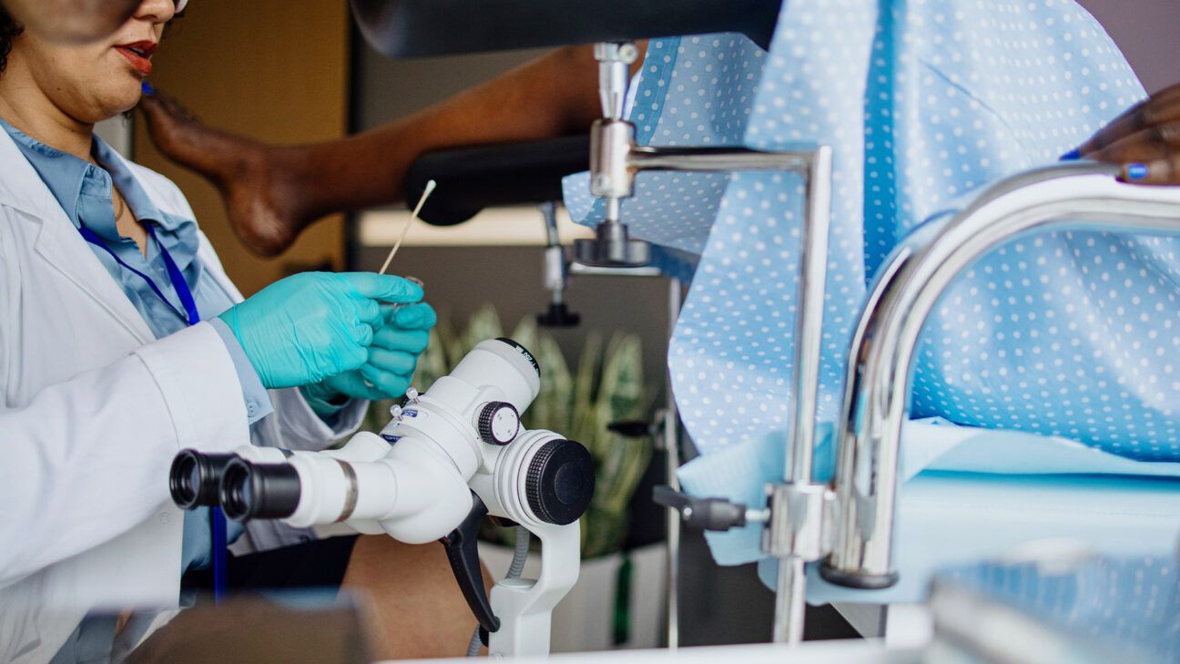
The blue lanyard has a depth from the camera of 107.1 centimeters.
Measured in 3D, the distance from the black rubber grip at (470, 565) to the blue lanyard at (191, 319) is 44.9 centimeters.
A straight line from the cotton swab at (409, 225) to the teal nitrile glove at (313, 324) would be 16.2 centimeters long.
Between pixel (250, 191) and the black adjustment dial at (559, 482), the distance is 77.6 centimeters.
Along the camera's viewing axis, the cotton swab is 103.4 centimeters out.
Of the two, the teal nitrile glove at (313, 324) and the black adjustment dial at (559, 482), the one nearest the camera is the black adjustment dial.
